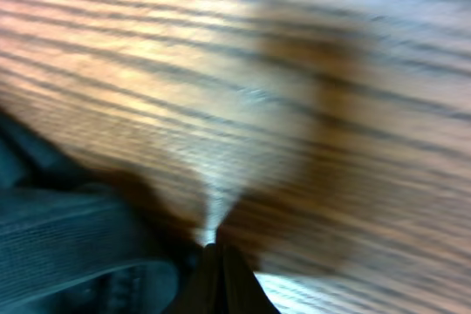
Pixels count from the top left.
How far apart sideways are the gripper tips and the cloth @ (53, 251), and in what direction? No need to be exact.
5 centimeters to the left.
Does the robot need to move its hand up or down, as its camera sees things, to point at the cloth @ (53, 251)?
Up.
